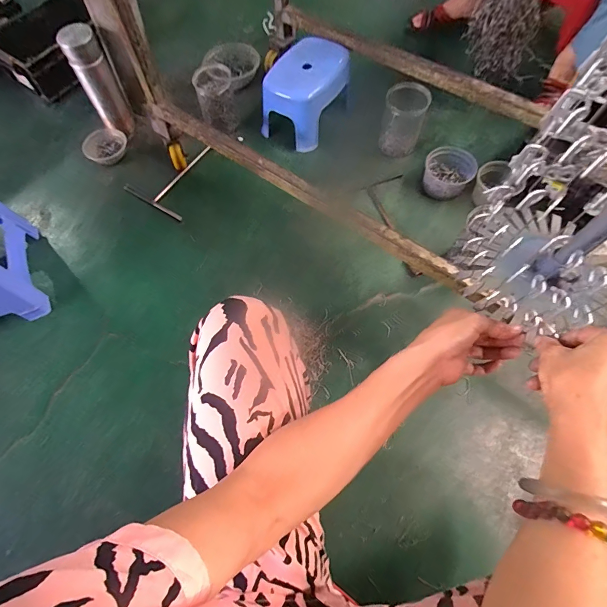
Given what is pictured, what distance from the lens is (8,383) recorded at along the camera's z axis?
74.5 cm

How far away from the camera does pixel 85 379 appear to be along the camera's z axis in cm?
73.3

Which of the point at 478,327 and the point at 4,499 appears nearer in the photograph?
the point at 478,327

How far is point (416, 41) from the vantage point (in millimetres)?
1346

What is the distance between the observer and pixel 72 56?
90.6cm

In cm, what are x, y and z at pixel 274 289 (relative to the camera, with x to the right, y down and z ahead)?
(-6.8, -3.1, 83.8)

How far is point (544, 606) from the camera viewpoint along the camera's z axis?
21.8 centimetres

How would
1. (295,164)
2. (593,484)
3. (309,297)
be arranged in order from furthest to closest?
(295,164)
(309,297)
(593,484)

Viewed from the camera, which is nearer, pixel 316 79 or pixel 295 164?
pixel 316 79

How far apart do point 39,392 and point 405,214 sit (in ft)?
2.965

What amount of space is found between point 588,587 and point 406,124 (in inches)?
37.21

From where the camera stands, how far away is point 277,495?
12.29 inches

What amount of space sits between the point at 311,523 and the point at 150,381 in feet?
1.548

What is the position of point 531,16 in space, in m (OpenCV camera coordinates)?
(0.531, -0.670, 0.911)

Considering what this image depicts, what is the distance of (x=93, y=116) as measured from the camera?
1209mm

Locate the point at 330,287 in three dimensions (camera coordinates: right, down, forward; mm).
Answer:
(61, -35, 840)

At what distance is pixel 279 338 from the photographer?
1.299 feet

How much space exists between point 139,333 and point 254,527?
605 mm

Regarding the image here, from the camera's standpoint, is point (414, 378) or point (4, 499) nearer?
point (414, 378)

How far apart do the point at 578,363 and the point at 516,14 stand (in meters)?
0.971

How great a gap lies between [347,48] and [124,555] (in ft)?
3.801

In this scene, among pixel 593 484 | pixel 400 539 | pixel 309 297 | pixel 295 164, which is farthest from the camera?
pixel 295 164

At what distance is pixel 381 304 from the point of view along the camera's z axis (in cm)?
80.6
